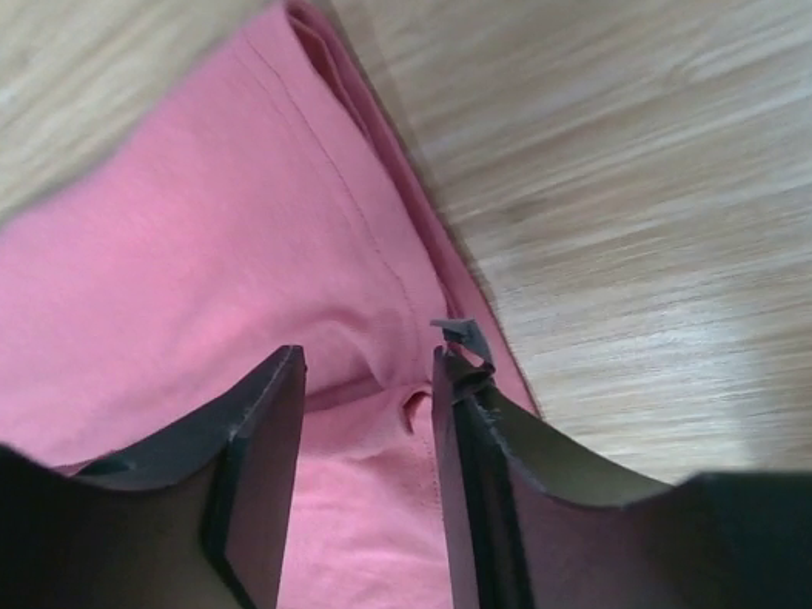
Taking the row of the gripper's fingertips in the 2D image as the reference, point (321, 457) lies below it.
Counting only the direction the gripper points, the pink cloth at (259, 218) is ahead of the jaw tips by 5.4 cm.
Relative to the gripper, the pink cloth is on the left.
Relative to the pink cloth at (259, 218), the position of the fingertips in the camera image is lower.
